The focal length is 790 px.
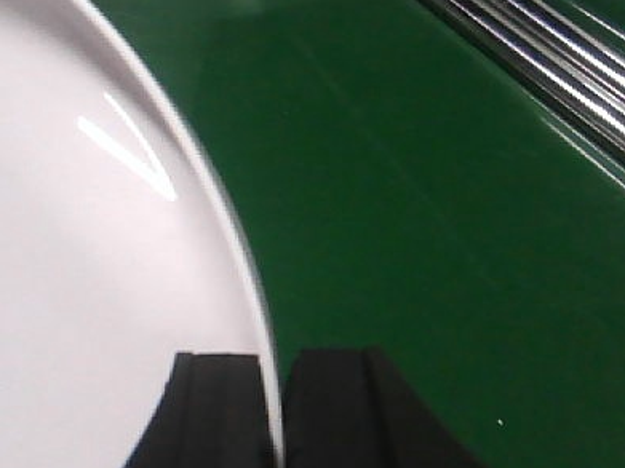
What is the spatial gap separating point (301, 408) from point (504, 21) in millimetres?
577

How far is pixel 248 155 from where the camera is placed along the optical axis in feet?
1.781

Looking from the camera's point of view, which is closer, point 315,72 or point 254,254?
point 254,254

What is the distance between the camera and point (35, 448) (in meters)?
0.160

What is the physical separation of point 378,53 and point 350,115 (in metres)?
0.068

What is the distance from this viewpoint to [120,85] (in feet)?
0.473

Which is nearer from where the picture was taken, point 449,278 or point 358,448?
point 358,448

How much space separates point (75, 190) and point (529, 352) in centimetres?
36.1

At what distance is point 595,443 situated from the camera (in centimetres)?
43.3

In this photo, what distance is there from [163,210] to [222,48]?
1.562 feet

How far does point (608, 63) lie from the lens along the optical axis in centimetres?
59.5

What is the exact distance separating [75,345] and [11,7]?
0.066 m

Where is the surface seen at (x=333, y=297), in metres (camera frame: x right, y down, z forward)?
(0.012, 0.039, 0.482)

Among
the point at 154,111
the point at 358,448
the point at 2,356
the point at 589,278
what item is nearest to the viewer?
the point at 358,448

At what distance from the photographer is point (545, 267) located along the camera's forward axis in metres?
0.495

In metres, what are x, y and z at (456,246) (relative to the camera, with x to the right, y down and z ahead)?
(0.090, 0.008, 0.503)

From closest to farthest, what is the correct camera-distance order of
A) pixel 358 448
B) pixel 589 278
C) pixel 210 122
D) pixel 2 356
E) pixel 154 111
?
1. pixel 358 448
2. pixel 154 111
3. pixel 2 356
4. pixel 589 278
5. pixel 210 122

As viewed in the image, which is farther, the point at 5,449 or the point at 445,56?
the point at 445,56

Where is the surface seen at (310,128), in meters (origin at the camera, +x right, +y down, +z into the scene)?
(-0.001, -0.075, 0.557)

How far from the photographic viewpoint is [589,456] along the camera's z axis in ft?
1.408

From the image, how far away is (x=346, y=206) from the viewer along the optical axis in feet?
1.705

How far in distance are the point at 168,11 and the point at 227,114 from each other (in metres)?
0.121

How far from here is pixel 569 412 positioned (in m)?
0.443
